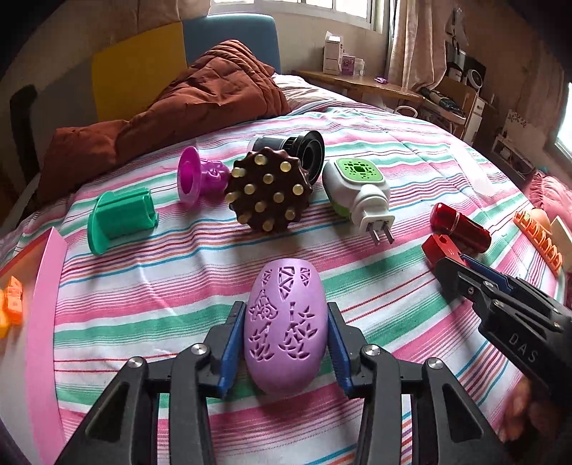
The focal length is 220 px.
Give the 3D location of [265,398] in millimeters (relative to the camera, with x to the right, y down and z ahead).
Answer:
(-10, 76, 94)

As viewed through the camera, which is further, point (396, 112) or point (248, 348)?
point (396, 112)

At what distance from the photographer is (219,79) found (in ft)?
1.059

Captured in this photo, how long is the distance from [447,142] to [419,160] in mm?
221

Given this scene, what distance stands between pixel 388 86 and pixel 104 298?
3.946 feet

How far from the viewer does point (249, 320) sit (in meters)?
0.101

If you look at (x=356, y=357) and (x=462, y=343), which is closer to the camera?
(x=356, y=357)

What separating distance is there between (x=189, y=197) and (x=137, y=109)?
0.752 metres

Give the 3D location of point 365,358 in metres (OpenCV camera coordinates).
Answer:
(0.030, 0.040, 0.071)

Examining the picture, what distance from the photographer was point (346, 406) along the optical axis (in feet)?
0.296

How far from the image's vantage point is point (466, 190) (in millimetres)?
230

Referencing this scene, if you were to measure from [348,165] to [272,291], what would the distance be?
0.410ft

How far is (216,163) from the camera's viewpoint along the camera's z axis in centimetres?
18.7

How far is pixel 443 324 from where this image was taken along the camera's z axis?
0.387 ft

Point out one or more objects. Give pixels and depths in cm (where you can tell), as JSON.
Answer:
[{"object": "pink tray", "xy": [42, 304]}, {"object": "black cylinder", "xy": [307, 150], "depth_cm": 19.1}, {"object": "brown studded brush", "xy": [267, 191], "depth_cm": 14.7}, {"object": "purple oval case", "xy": [286, 329], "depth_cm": 9.1}]

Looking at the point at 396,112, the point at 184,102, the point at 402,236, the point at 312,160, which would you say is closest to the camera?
the point at 402,236

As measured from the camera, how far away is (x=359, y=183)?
0.154m

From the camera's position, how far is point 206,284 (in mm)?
138
